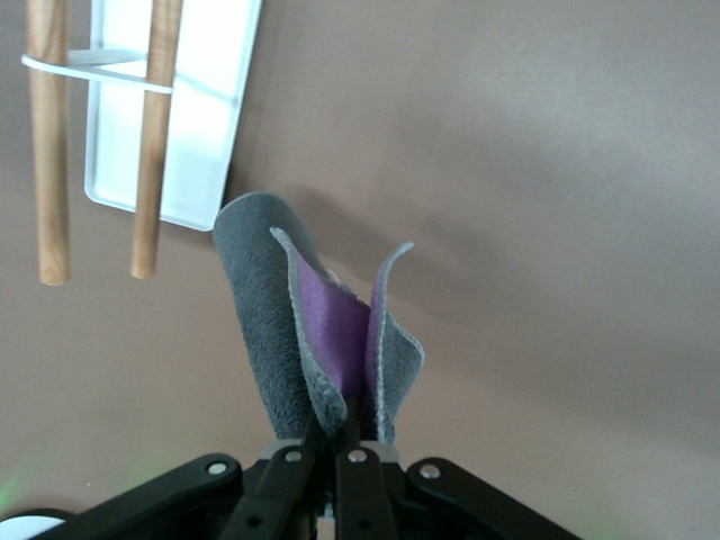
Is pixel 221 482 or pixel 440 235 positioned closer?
pixel 221 482

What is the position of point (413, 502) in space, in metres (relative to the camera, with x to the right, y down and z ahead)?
(0.012, 0.056, 0.107)

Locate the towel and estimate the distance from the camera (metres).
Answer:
(264, 326), 0.175 metres

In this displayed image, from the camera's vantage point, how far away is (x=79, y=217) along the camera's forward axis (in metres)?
0.369

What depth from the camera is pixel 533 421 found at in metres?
0.504

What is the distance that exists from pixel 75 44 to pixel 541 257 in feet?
1.353

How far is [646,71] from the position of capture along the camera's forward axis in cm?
33.4

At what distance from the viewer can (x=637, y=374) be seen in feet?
1.564

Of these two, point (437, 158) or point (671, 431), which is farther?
point (671, 431)

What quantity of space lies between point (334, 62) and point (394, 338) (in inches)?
9.22

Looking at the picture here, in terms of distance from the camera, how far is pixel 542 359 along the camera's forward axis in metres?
0.462

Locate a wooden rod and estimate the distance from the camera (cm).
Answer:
(48, 145), 21.5 cm

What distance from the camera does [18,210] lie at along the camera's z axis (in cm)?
36.5

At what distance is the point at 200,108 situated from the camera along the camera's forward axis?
33.0 cm

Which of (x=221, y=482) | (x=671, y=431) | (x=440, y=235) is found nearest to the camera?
(x=221, y=482)

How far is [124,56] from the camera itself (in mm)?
286

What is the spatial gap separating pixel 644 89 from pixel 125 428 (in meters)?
0.598

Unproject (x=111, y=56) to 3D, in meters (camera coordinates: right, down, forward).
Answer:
(-0.158, -0.137, 0.271)

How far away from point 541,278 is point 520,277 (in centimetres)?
2.1
